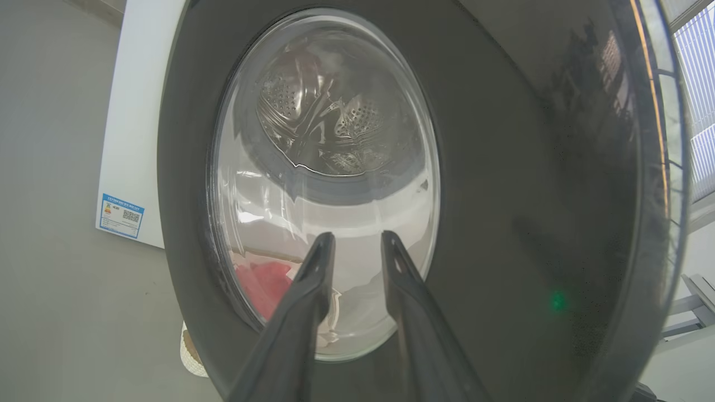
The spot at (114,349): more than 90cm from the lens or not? No
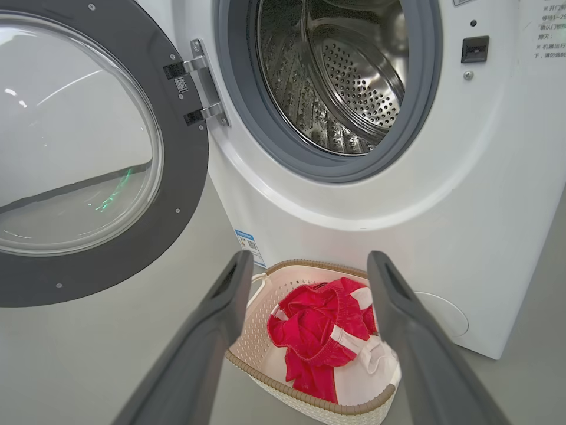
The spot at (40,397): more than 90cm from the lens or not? No
